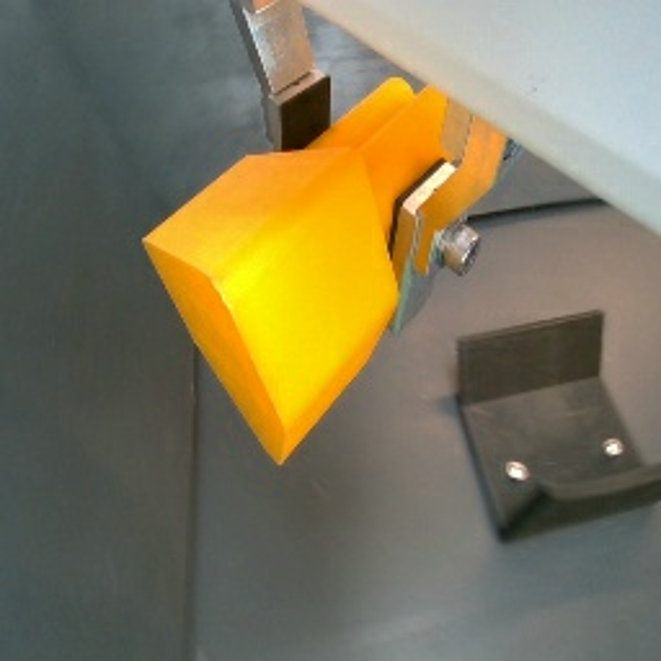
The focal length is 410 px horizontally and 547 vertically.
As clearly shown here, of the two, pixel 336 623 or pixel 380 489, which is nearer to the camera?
pixel 336 623

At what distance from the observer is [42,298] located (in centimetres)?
24.6

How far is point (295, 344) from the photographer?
0.098 metres

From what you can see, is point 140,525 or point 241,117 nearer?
point 140,525

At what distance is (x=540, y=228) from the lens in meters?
0.405

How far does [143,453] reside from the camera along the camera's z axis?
26.3 cm

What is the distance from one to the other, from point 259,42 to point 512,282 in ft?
1.029

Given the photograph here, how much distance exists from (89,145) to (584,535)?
42.8 centimetres

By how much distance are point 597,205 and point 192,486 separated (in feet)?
1.452

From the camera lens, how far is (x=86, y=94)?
338 millimetres

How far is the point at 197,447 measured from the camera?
30.3cm

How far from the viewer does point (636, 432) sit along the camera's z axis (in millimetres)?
308

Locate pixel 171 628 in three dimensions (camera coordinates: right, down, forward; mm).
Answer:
(-89, 131, 237)

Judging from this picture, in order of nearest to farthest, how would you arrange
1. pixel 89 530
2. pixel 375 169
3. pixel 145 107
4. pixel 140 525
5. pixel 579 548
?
pixel 375 169
pixel 89 530
pixel 140 525
pixel 579 548
pixel 145 107

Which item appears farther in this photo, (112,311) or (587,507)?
(112,311)

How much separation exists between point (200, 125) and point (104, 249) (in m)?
0.123

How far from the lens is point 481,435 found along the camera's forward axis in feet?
0.984

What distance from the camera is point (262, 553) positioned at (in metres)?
0.270

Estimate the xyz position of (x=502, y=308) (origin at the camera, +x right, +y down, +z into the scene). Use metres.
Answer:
(0.161, -0.017, 0.361)

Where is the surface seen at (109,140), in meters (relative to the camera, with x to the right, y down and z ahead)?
(-0.181, -0.123, 0.341)

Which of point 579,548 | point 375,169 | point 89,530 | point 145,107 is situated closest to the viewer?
point 375,169

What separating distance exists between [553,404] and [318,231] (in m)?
0.285

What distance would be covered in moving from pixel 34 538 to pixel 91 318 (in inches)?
4.25
